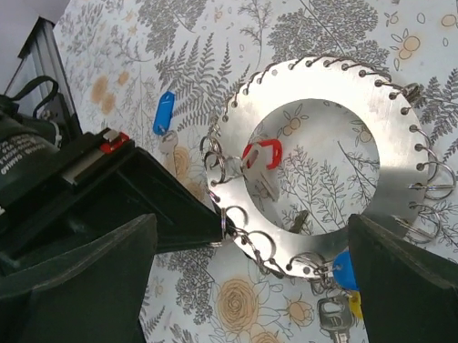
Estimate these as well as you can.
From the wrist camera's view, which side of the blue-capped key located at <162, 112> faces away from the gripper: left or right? Left
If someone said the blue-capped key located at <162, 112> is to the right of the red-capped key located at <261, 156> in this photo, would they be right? No
